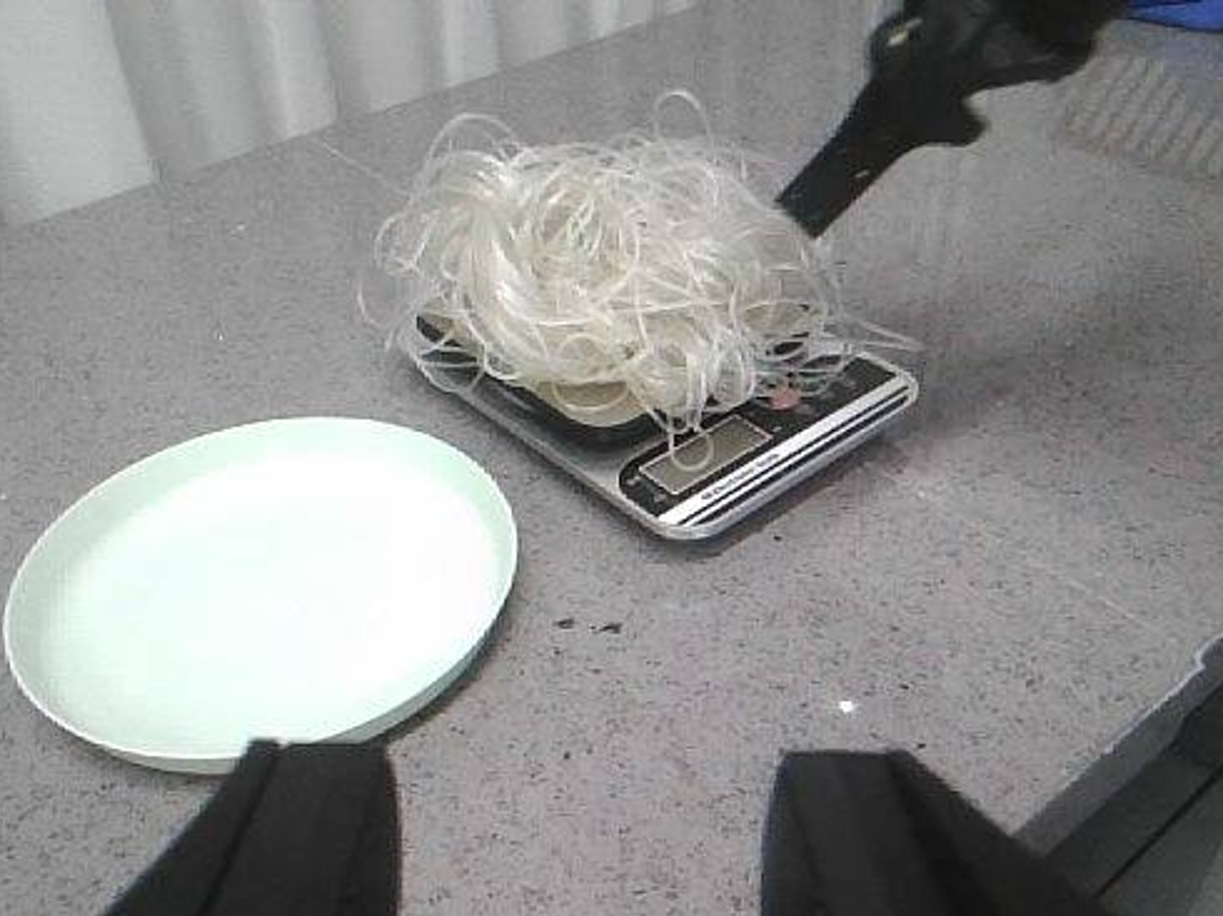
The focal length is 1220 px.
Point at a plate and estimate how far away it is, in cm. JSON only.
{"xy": [283, 580], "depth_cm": 46.4}
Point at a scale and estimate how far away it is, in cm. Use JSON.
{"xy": [695, 487], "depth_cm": 47.0}
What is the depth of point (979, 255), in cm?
64.4
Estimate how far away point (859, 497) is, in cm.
49.7
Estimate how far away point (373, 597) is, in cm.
45.2
